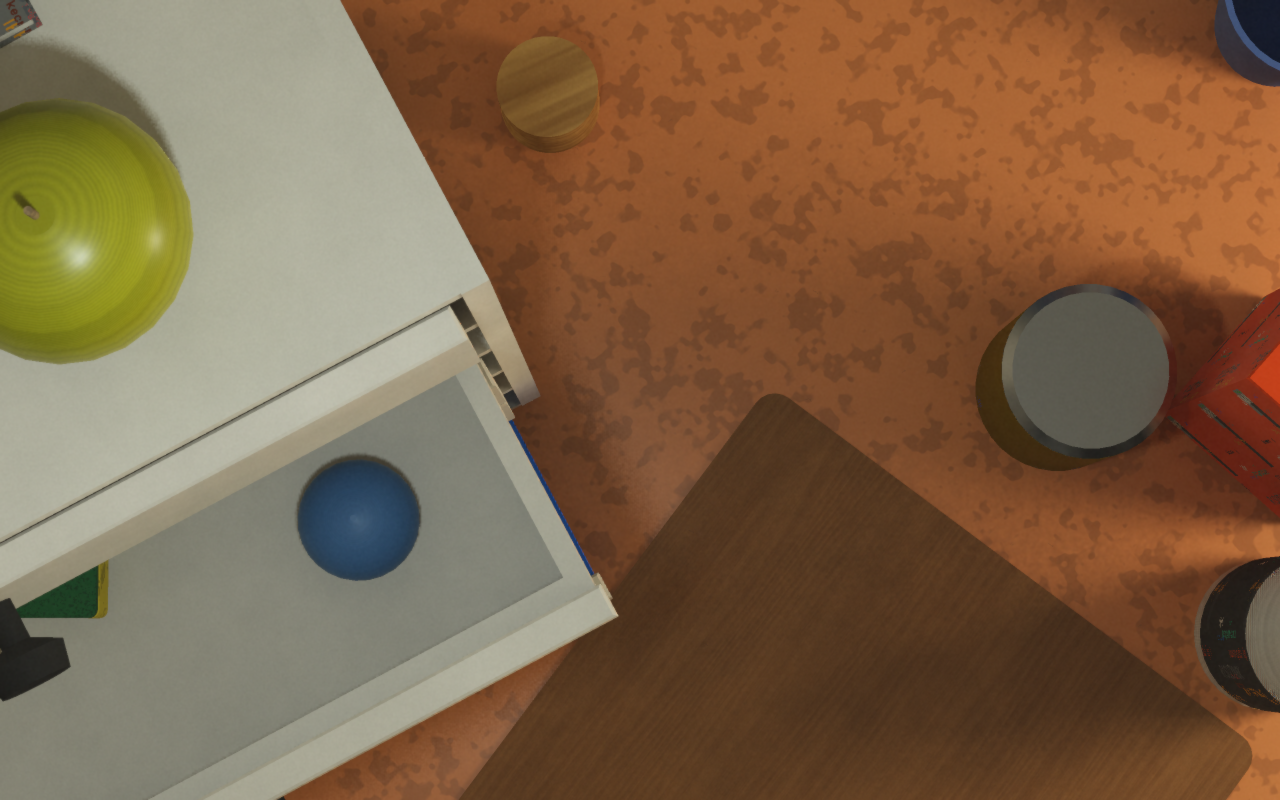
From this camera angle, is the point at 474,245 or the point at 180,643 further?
the point at 474,245

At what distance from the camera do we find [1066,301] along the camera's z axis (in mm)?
1285

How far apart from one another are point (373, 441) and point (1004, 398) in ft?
1.033

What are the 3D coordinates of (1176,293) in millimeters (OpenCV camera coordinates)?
(245, -49, 1396)

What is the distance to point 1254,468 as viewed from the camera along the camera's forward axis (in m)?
1.335

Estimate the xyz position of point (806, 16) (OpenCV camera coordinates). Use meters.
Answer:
(0.077, -0.176, 1.406)

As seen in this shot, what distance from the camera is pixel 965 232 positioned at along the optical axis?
4.588 ft

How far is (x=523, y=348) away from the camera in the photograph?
1.395 meters

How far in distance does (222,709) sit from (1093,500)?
467mm

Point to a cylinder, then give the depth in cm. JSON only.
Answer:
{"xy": [548, 94], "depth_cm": 135.6}

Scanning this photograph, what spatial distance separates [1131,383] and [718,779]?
10.42 inches

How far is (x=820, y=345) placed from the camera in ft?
4.575

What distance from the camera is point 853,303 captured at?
1396mm

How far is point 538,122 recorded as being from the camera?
1.355m

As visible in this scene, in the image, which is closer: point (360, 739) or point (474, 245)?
point (360, 739)

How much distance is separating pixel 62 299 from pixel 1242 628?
0.599m

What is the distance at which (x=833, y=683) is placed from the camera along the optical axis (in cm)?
138.2

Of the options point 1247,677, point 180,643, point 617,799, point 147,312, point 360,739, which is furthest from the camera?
point 617,799
